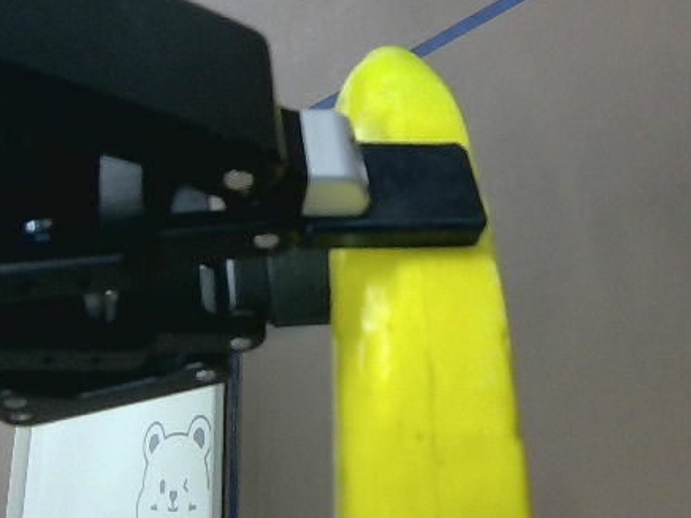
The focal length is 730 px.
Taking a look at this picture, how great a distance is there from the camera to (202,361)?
0.566 feet

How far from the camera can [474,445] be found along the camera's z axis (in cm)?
12.9

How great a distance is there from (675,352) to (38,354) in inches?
10.26

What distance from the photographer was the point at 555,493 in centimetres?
34.2

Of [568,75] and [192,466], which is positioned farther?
[192,466]

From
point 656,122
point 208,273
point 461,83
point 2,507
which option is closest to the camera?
point 208,273

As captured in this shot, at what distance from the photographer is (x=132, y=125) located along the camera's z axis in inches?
4.31

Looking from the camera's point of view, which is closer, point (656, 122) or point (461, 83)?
point (656, 122)

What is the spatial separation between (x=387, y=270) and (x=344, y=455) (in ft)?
0.117

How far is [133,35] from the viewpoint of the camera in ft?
0.370

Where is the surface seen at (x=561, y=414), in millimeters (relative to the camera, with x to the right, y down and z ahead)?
(102, 73, 346)

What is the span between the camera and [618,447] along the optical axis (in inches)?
12.73

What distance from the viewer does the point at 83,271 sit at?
12.6 cm

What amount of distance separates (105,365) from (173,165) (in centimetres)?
5.6

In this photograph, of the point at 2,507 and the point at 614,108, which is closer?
the point at 614,108

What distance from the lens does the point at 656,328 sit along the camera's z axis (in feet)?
1.046

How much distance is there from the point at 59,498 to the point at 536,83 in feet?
1.956

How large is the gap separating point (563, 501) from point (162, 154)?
28.7 centimetres

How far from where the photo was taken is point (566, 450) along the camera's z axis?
1.120 ft

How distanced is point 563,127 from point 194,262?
283 millimetres

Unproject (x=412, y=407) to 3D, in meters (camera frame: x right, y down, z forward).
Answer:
(0.012, 0.026, 0.132)

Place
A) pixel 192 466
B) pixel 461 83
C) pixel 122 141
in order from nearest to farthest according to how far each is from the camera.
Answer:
pixel 122 141 < pixel 461 83 < pixel 192 466

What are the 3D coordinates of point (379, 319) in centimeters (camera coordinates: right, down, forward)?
(0.7, 1.1, 14.0)
